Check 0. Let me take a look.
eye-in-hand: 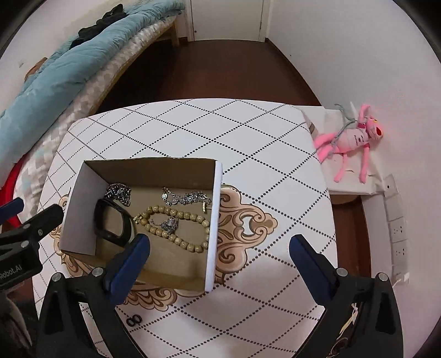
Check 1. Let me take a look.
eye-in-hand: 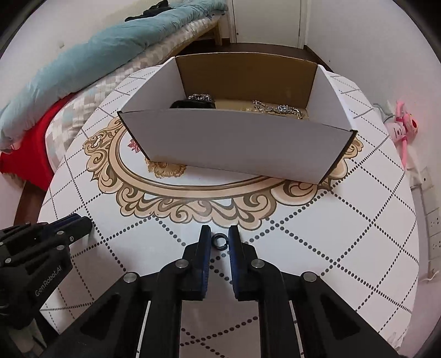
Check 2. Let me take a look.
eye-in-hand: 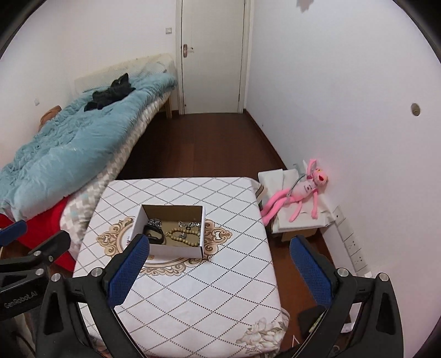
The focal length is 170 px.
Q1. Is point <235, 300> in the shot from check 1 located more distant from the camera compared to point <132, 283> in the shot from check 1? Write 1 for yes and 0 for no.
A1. 1

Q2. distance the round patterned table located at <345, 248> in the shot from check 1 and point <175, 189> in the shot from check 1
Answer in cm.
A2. 16 centimetres

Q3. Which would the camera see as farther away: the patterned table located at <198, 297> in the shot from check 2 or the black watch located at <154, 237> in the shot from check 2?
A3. the black watch

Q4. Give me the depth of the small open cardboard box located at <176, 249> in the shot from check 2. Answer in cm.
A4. 36 centimetres

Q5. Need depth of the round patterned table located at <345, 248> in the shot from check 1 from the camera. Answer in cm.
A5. 11 centimetres

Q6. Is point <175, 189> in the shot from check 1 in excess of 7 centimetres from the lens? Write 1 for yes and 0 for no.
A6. 1

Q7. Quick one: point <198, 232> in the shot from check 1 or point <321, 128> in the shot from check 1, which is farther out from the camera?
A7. point <198, 232> in the shot from check 1

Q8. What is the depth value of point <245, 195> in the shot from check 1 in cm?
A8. 14 centimetres

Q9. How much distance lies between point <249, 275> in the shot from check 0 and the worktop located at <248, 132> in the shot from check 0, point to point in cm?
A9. 21 centimetres

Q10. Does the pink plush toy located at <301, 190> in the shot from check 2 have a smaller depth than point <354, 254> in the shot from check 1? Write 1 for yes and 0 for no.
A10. 0

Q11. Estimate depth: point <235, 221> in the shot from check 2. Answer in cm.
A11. 49 centimetres

